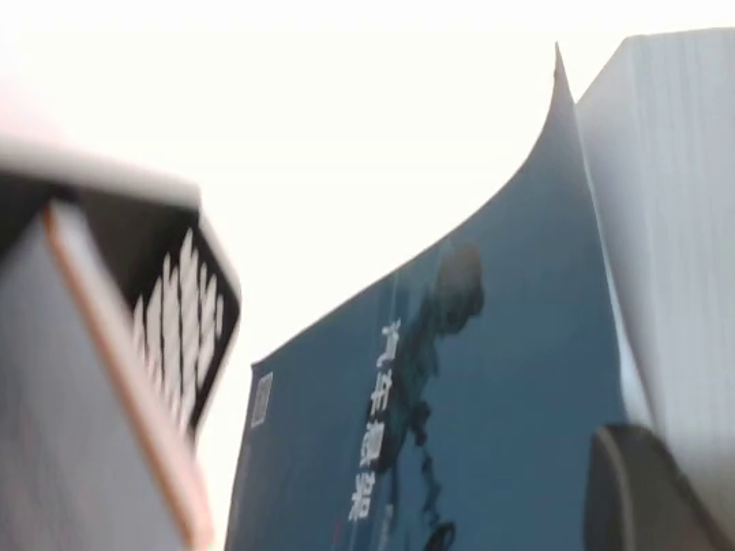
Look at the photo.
The spot at pixel column 344, row 284 has a depth from the camera of 654 millimeters.
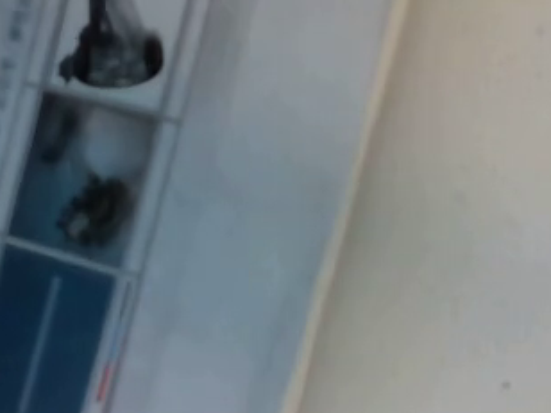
The spot at pixel column 424, row 322 has a depth from the camera of 196 millimeters.
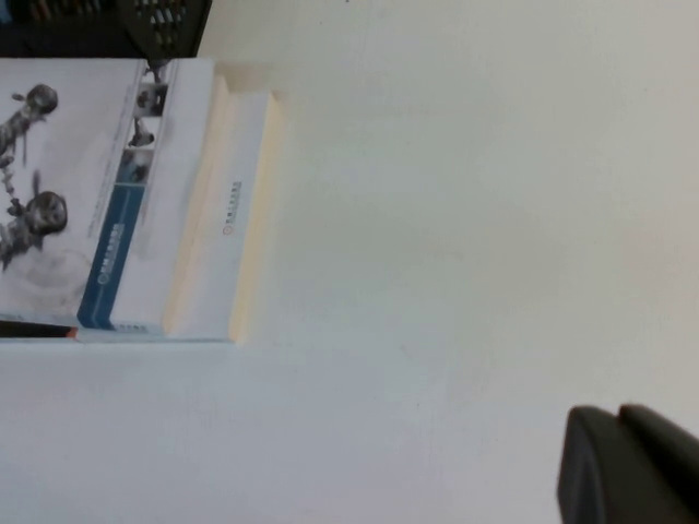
The spot at pixel column 234, row 492 has a depth from the camera of 365 millimeters.
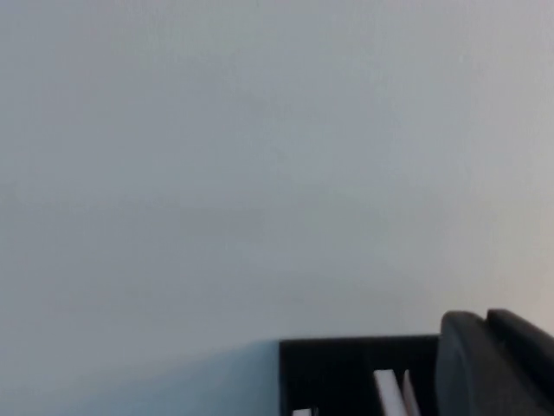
The spot at pixel column 338, row 44 has a depth from the camera of 413 millimeters.
